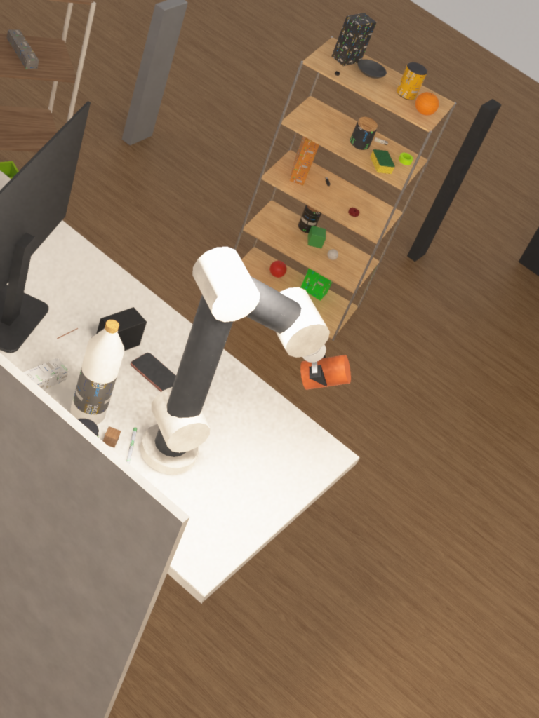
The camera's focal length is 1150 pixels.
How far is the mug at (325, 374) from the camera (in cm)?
289.6
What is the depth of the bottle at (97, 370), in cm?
276.0
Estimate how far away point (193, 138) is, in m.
5.28
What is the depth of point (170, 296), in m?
4.48
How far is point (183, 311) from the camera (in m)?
4.45
